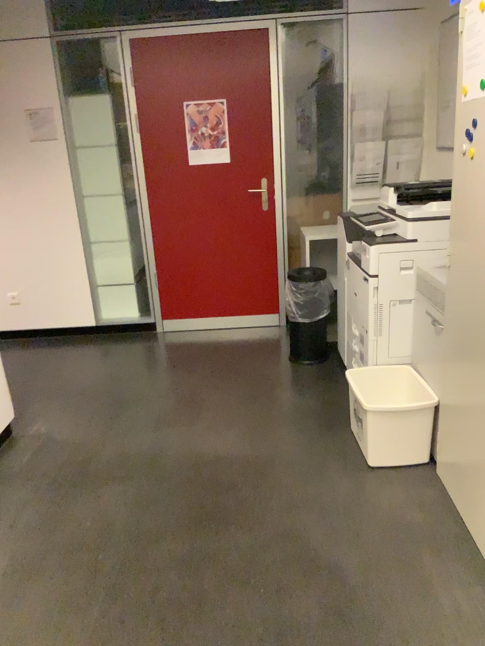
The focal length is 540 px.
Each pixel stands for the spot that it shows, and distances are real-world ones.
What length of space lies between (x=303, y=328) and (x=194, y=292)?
107cm

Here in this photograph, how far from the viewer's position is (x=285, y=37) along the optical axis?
3.67 meters

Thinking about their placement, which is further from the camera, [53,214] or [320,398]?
[53,214]

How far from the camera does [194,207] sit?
4008 millimetres

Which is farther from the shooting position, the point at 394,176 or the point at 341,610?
the point at 394,176

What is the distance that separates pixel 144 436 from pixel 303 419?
831 mm

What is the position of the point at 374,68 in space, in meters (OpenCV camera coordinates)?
(0.90, -1.69, 3.68)

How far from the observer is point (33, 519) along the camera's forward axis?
2188mm

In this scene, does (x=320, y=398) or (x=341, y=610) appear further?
(x=320, y=398)

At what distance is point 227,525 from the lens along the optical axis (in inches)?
82.4

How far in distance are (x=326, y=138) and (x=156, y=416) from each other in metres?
2.36

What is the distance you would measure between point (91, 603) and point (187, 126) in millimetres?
3085

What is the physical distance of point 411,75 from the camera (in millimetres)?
3678

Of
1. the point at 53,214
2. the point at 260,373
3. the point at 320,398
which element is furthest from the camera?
the point at 53,214

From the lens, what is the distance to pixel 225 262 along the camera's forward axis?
4141 millimetres

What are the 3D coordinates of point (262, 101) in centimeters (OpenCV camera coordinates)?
(15, -150, 376)

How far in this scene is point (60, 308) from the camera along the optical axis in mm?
4285

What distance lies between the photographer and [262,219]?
4.01 metres

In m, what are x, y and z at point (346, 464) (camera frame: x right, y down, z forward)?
(0.47, 0.67, 2.42)

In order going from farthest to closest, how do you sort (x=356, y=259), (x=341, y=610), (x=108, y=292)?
(x=108, y=292) > (x=356, y=259) > (x=341, y=610)

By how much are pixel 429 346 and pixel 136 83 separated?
2735 mm

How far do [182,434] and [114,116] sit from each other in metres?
2.49

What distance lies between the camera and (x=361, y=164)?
3.78 metres
